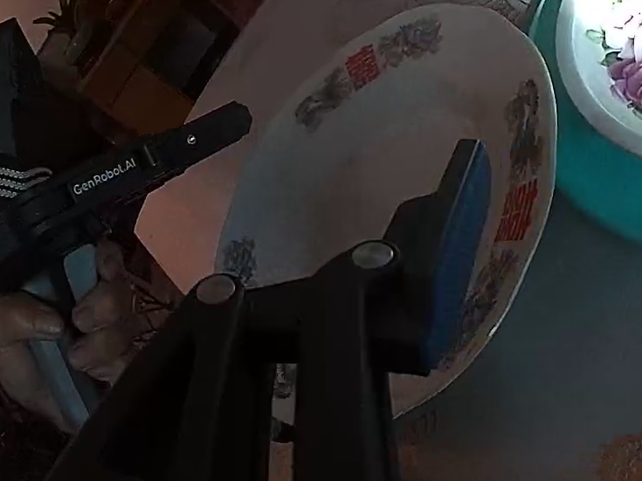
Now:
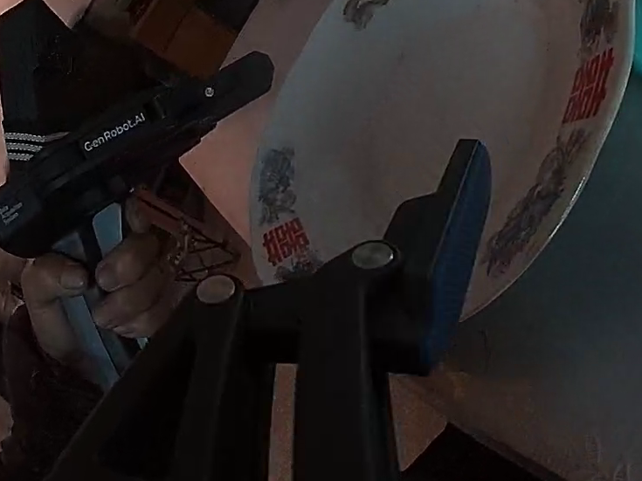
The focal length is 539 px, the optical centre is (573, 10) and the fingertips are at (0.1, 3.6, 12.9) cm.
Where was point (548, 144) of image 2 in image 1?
[483, 259]
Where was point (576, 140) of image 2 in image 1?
[506, 260]
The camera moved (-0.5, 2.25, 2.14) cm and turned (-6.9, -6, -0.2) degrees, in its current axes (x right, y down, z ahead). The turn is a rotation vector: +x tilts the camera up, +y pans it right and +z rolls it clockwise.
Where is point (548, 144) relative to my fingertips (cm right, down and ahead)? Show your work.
Match in image 1: (483, 259)
Lens distortion: too large to triangulate
Depth by eye ≈ 16.0 cm
Right of the camera = (x - centre x) × depth / focal length = (548 - 573) × 16.0 / 539 = -0.7 cm
Down from the camera = (y - centre y) × depth / focal length = (144 - 10) × 16.0 / 539 = 4.0 cm
Offset = (right, down, depth) - fingertips = (-0.7, 4.0, 16.0) - (0.1, 3.6, 12.9) = (-0.8, 0.4, 3.1) cm
If I closed now, would that point be between the fingertips? no
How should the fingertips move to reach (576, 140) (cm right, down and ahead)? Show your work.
Match in image 1: (506, 260)
Lens distortion: too large to triangulate
Depth by eye ≈ 13.4 cm
Right of the camera = (x - centre x) × depth / focal length = (576 - 573) × 13.4 / 539 = 0.1 cm
Down from the camera = (y - centre y) × depth / focal length = (140 - 10) × 13.4 / 539 = 3.2 cm
Offset = (right, down, depth) - fingertips = (0.1, 3.2, 13.4) - (0.1, 3.6, 12.9) = (0.0, -0.4, 0.5) cm
If I closed now, would that point be between the fingertips? maybe
